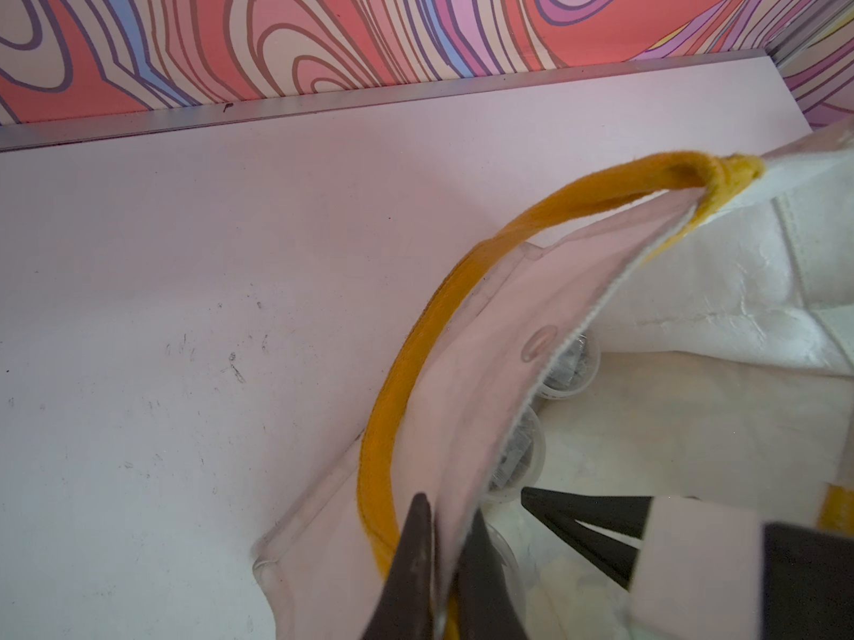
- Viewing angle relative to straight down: 19°
